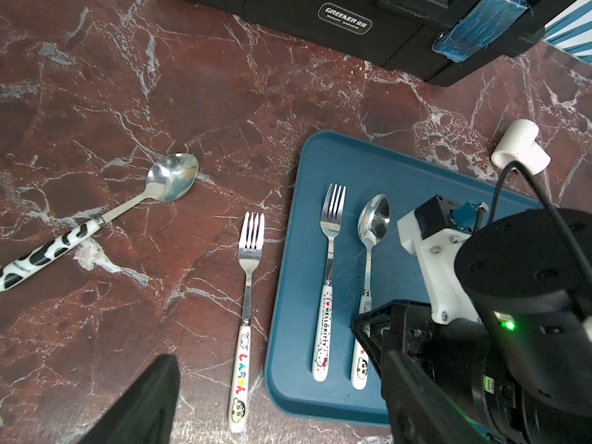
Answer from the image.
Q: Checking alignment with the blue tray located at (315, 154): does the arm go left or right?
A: right
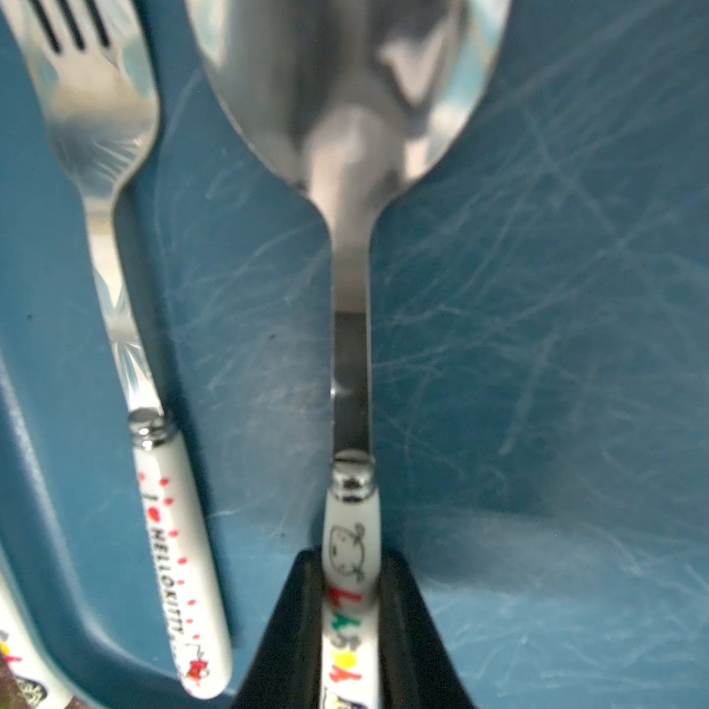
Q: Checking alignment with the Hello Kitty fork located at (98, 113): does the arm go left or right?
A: left
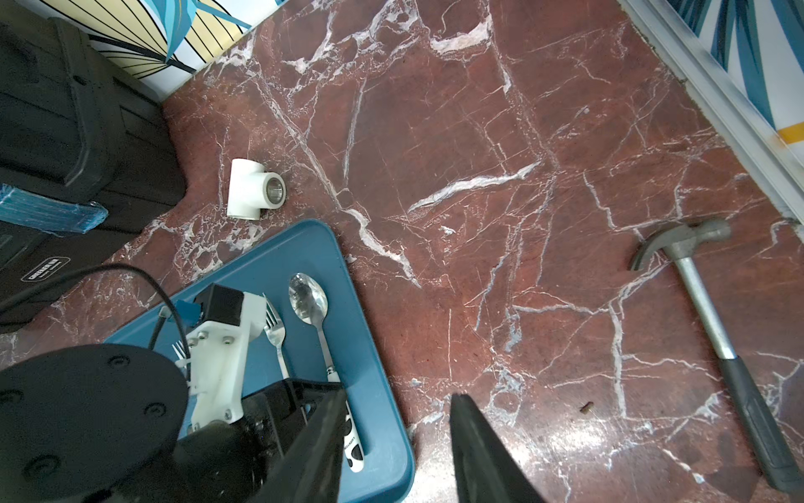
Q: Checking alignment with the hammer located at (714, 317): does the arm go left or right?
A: right
